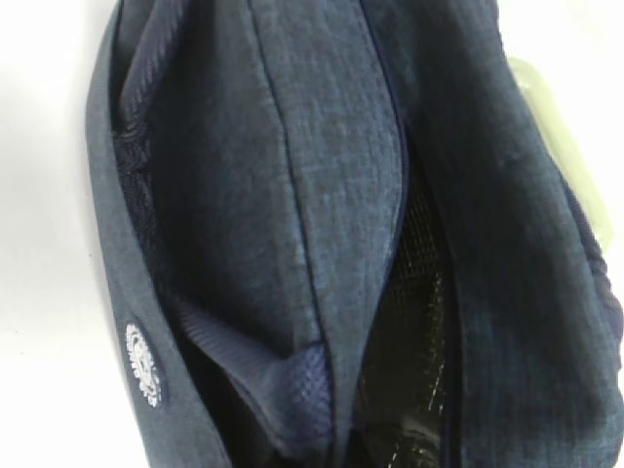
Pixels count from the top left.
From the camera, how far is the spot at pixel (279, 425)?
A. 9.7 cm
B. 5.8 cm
A.
